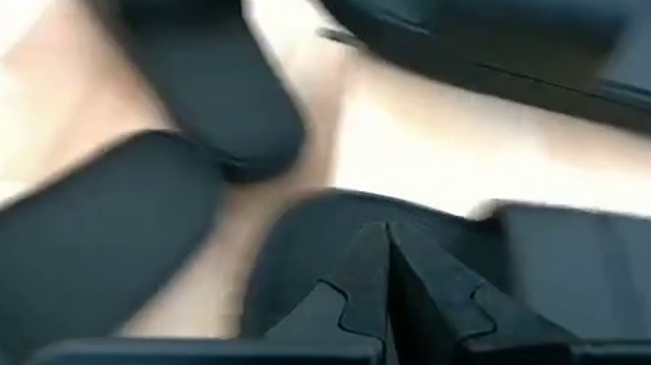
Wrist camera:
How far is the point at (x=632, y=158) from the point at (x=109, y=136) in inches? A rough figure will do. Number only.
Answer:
12
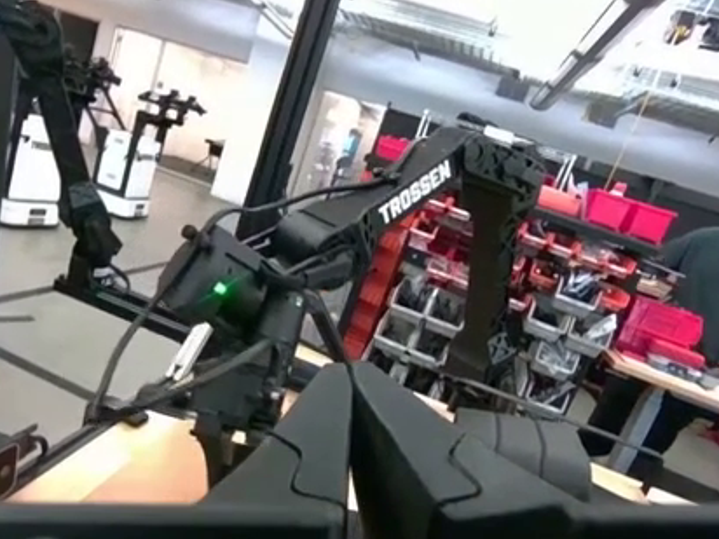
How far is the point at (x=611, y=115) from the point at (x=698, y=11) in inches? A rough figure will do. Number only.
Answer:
38
